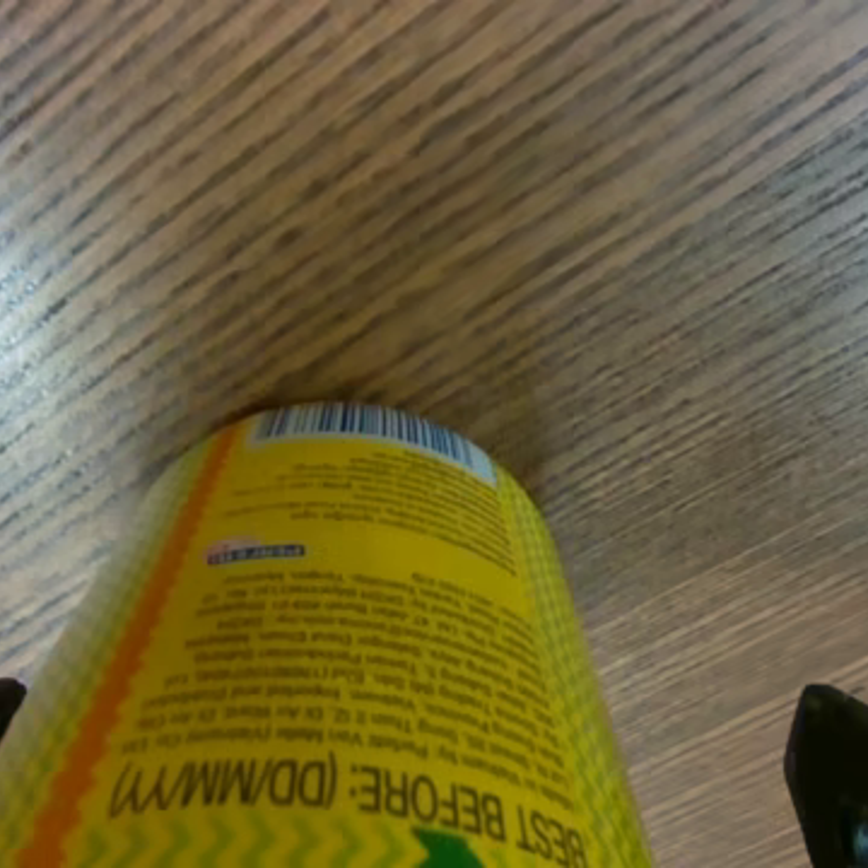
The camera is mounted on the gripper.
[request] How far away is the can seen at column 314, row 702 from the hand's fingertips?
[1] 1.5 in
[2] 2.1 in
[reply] 1
